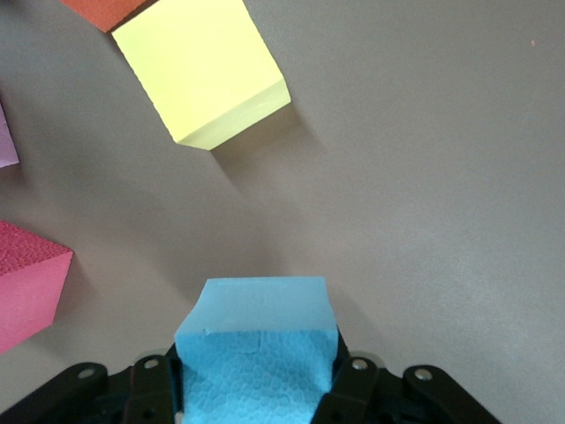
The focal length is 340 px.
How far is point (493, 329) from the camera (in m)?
0.225
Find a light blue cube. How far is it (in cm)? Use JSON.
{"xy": [257, 339], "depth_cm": 11.6}
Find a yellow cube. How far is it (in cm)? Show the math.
Pixel: (199, 66)
Edge pixels: (148, 96), (258, 31)
Span in pixels = √((258 - 148)² + (96 - 31)²) = 128 px
True span ≈ 6.0 cm
Distance from the camera = focal length · true span / span in pixels = 340 · 6.0 / 128 = 15.9 cm
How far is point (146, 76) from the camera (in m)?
0.163
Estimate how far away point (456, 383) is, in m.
0.104
